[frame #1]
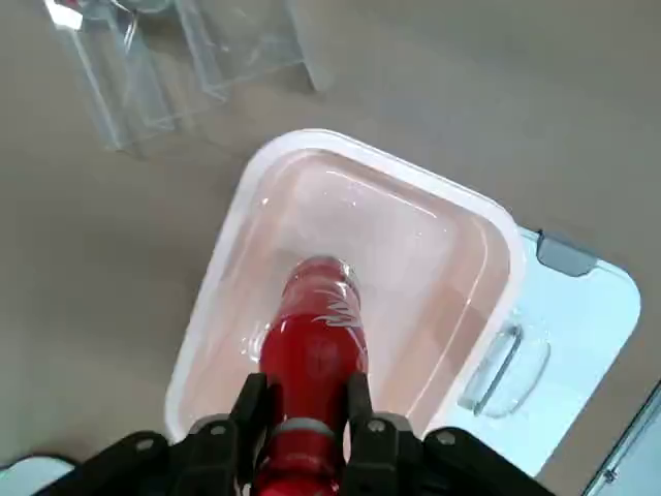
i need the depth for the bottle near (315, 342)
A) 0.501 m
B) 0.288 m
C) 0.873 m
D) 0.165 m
D
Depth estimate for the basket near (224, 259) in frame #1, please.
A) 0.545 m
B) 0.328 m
B
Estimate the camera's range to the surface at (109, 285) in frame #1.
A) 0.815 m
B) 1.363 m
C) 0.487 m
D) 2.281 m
C
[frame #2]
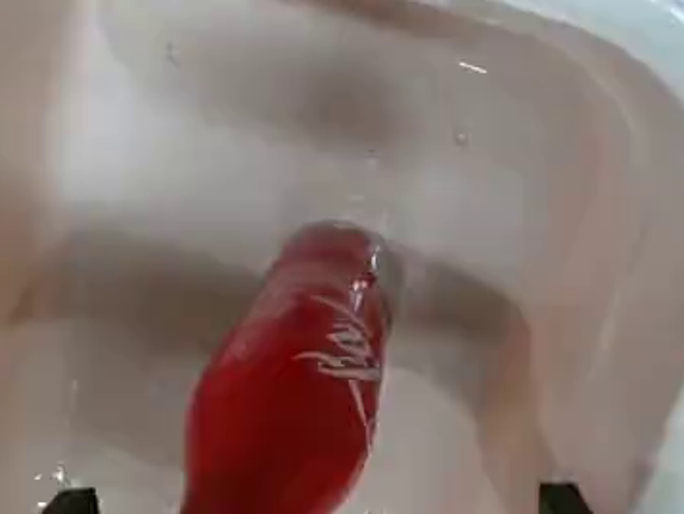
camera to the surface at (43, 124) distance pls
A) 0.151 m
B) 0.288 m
B
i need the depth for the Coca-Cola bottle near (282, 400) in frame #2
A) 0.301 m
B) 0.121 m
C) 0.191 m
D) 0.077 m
C
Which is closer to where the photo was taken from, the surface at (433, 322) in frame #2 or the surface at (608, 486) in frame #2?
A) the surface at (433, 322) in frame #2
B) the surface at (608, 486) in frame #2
B
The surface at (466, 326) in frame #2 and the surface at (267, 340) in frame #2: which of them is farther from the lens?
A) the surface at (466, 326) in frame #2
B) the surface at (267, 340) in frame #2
A
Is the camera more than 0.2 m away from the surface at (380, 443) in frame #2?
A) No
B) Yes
B
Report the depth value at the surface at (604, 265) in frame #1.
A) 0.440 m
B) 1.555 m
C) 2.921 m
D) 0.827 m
A
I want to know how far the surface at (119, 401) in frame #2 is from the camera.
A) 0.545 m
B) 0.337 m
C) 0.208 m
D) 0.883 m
B
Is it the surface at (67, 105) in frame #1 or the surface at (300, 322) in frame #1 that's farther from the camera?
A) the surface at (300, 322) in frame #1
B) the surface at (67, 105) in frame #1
B
